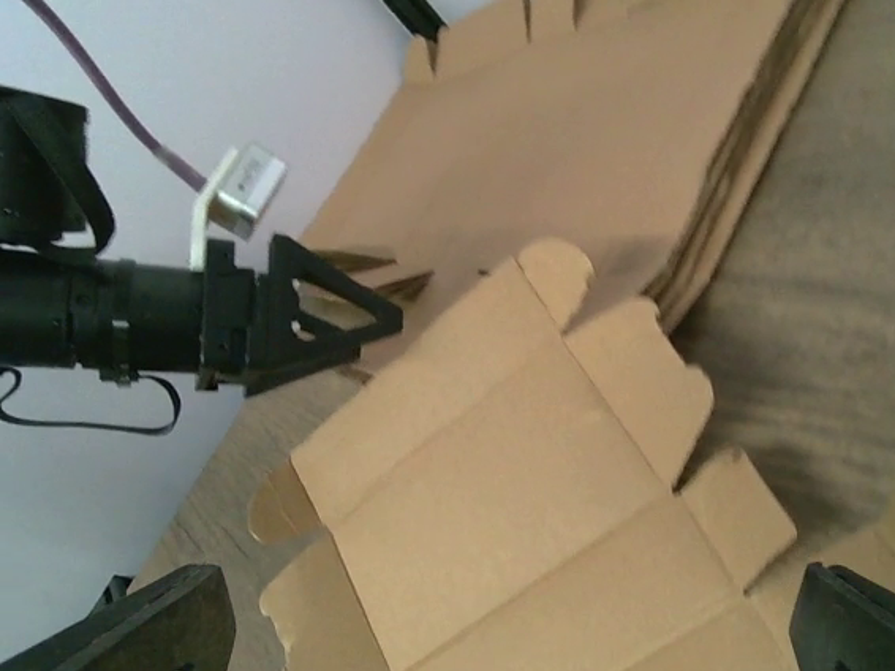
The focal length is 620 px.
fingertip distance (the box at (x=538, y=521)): 7.9 in
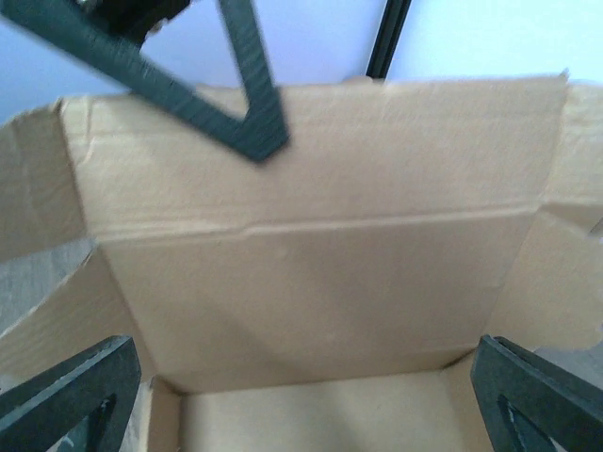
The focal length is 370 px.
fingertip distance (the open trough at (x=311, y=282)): 2.4 in
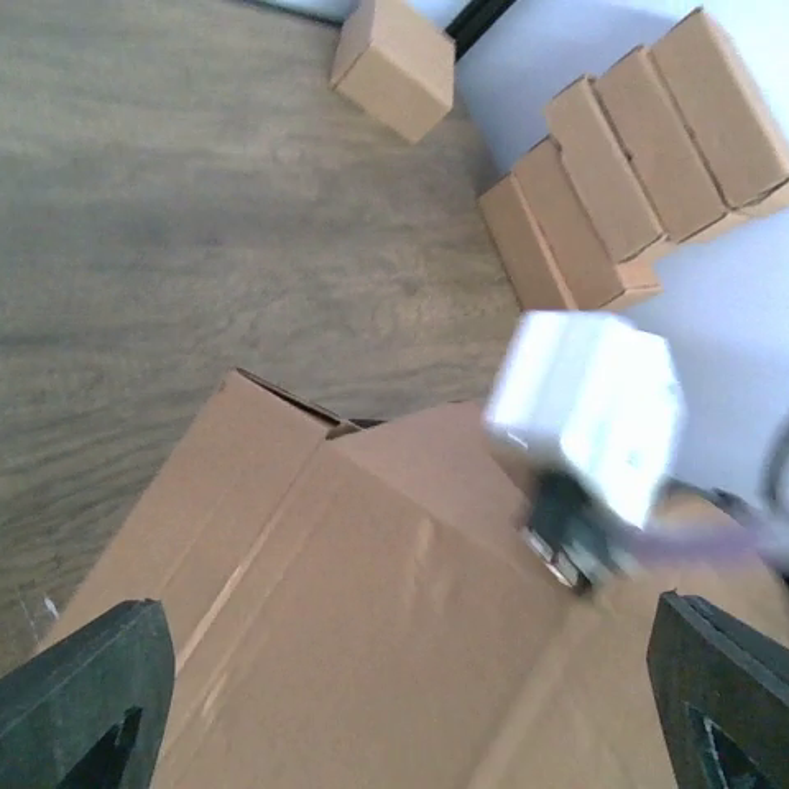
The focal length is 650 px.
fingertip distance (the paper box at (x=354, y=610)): 3.4 in
